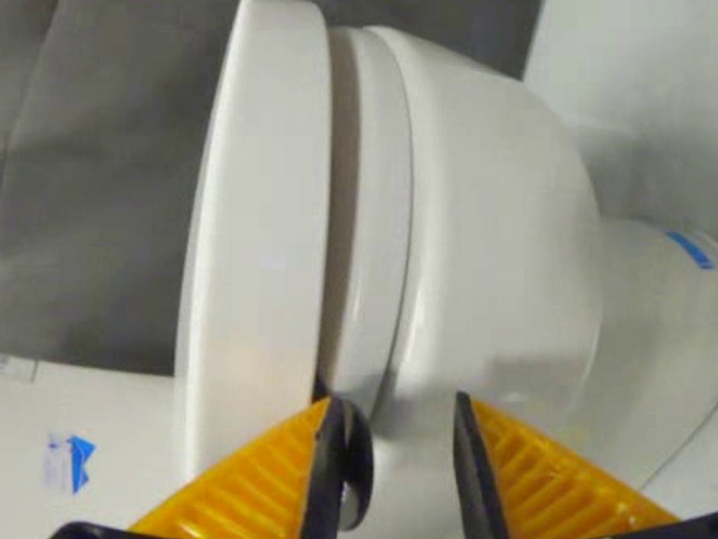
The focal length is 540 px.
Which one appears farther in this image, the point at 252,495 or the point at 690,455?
the point at 690,455

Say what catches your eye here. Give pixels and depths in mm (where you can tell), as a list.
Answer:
- seat (365, 209)
- lid (257, 226)
- toilet (476, 241)
- tank (27, 460): 390 mm
- pale floor (655, 42): 488 mm
- black cloth wall (78, 78): 595 mm

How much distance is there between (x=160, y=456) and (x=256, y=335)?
1.252 feet

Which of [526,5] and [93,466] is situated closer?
[93,466]

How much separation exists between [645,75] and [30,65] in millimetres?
757

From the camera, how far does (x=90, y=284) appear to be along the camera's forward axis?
0.711 m

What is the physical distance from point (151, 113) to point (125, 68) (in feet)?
0.255

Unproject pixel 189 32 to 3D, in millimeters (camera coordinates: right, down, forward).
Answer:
(-228, -343, 618)

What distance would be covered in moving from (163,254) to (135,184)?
0.390ft

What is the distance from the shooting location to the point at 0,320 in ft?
2.230

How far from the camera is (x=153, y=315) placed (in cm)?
76.1

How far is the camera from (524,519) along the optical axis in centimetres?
8.8

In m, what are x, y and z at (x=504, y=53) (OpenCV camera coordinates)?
(0.225, -0.381, 0.759)

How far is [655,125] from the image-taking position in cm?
49.5

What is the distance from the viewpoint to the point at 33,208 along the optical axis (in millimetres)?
643

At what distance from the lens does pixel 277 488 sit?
0.102 metres

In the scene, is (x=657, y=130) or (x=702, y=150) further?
(x=657, y=130)

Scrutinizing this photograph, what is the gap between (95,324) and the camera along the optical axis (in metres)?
0.735
